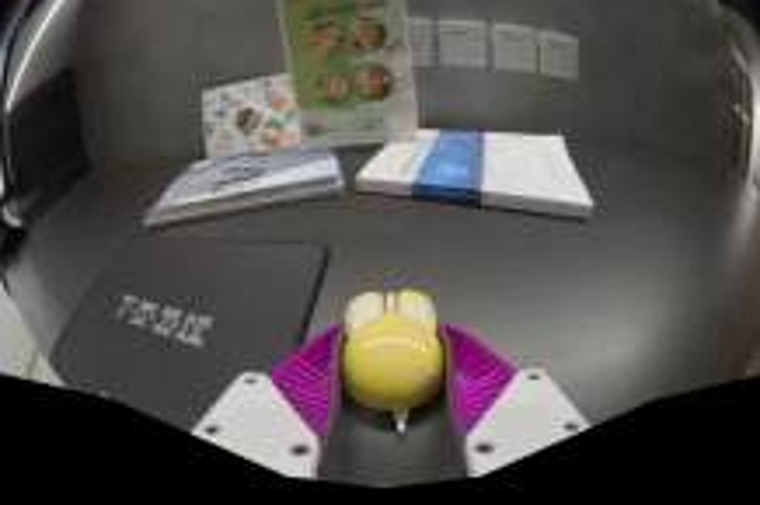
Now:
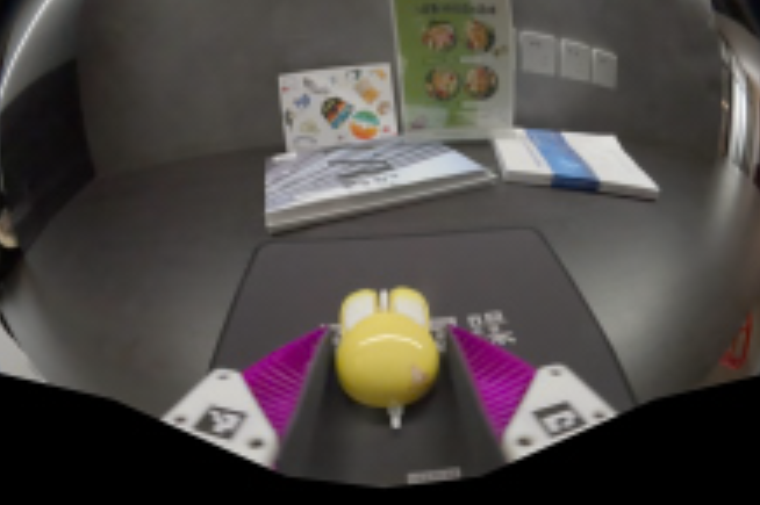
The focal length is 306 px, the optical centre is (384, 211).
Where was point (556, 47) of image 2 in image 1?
[486, 33]
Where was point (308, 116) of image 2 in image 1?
[224, 127]
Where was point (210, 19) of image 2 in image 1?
[161, 43]
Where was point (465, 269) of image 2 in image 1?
[226, 275]
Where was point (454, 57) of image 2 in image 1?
[343, 59]
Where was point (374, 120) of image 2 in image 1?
[281, 127]
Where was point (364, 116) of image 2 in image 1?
[272, 124]
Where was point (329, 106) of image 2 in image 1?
[242, 116]
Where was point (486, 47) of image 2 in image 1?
[377, 44]
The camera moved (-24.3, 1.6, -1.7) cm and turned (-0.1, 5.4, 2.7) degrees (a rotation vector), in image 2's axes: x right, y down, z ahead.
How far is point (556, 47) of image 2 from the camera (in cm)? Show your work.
In image 1: (486, 33)
Lens distortion: too large to triangulate
Depth: about 50.8 cm
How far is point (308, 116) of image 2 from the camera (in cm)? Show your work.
In image 1: (224, 127)
Lens distortion: too large to triangulate
Depth: about 52.8 cm
